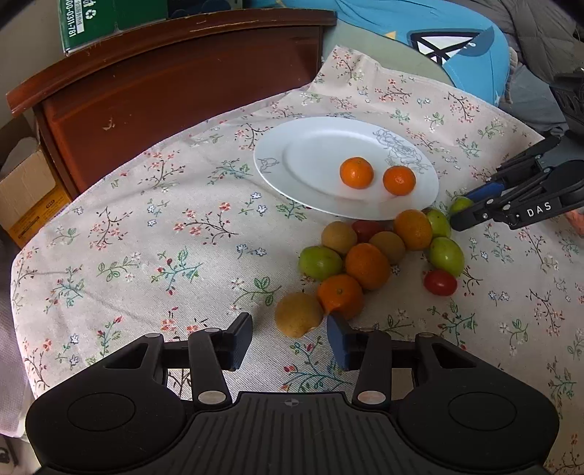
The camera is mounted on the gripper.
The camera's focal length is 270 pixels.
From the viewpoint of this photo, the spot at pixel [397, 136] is 0.32 m away.
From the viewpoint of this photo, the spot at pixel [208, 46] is 0.25 m away.
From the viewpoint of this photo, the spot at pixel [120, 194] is 0.25 m away.
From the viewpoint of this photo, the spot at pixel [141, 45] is 0.18 m away.
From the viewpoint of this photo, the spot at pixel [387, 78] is 0.34 m away.
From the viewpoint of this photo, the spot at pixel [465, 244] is 0.22 m away.
